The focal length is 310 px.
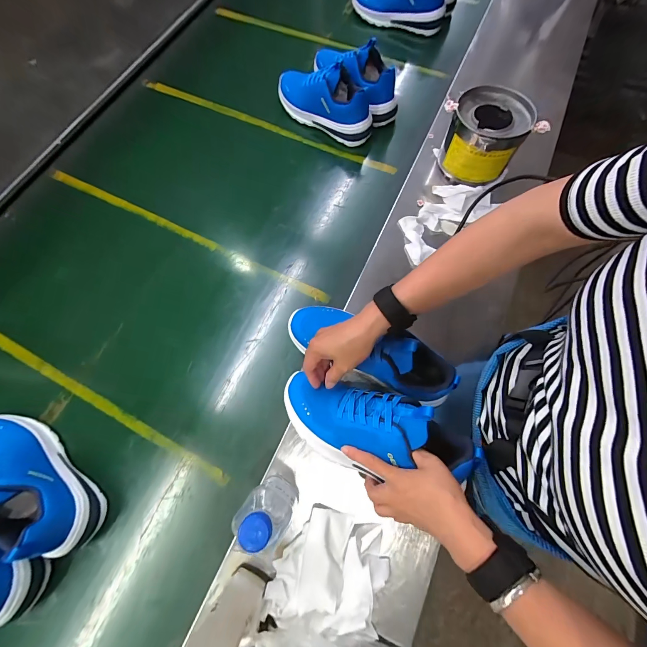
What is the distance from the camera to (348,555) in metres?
0.412

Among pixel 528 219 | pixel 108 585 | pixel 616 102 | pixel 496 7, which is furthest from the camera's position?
pixel 616 102

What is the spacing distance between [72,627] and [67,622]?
0.011 metres

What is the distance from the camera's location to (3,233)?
644mm

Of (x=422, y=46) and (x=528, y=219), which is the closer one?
(x=528, y=219)

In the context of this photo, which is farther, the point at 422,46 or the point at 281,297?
the point at 422,46

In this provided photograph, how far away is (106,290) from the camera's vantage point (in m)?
0.659

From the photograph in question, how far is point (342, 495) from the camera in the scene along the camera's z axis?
1.506 feet

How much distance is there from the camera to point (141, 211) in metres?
0.650

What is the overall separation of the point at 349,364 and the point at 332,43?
3.059 feet

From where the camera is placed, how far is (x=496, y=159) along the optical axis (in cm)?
56.2

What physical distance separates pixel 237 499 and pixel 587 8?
1.629m

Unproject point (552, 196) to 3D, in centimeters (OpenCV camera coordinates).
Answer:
(19.9, -11.0, 26.6)

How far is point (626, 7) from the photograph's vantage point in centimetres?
103.9

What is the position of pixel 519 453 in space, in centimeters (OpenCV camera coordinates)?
(20.3, 13.4, 31.7)

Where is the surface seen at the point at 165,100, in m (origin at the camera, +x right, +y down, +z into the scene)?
(-0.386, -0.544, 0.749)

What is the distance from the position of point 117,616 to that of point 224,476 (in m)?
0.209

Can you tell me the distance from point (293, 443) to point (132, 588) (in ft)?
0.954

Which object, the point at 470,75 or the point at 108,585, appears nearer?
the point at 108,585

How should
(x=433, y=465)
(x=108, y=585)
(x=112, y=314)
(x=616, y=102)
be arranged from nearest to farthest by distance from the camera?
(x=433, y=465)
(x=108, y=585)
(x=112, y=314)
(x=616, y=102)

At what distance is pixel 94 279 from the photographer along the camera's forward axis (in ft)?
2.146

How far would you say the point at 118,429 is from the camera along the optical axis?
20.09 inches

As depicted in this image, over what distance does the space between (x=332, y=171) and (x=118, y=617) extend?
851mm
